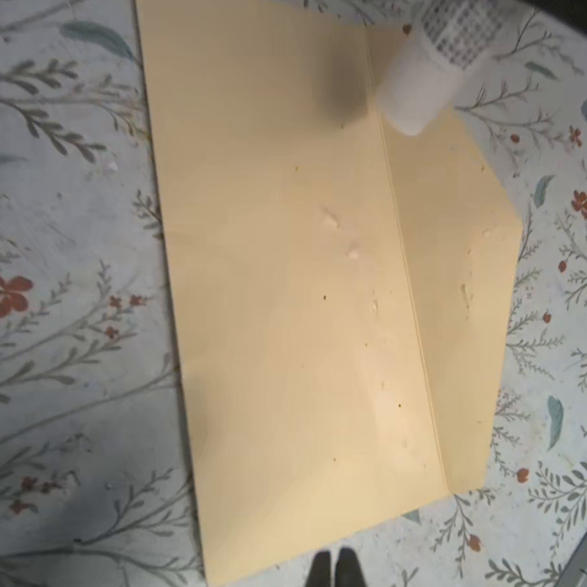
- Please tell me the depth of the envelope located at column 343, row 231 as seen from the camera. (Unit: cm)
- Along the camera's viewing axis, the envelope located at column 343, row 231 is 19.3 centimeters out.
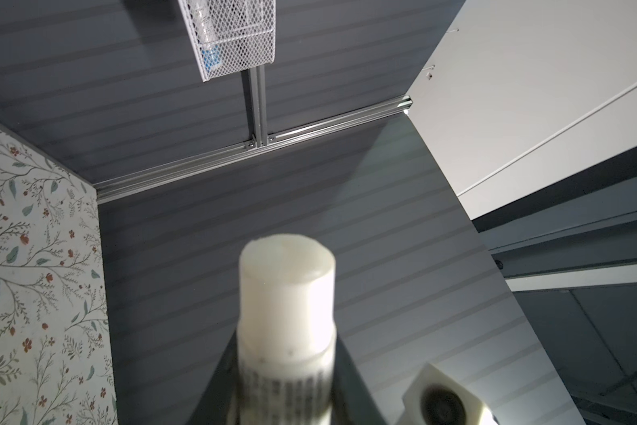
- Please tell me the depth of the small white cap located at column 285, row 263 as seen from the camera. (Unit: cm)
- Along the camera's viewing axis, the small white cap located at column 285, row 263 is 6.5 centimeters out.
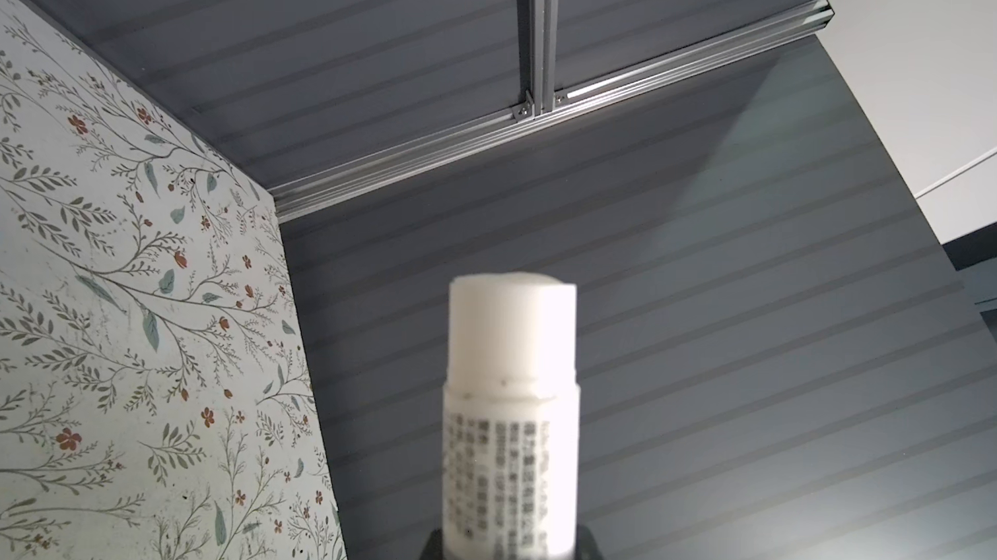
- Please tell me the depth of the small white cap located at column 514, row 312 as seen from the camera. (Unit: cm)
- Along the camera's viewing axis, the small white cap located at column 514, row 312 is 7.3 centimeters out.
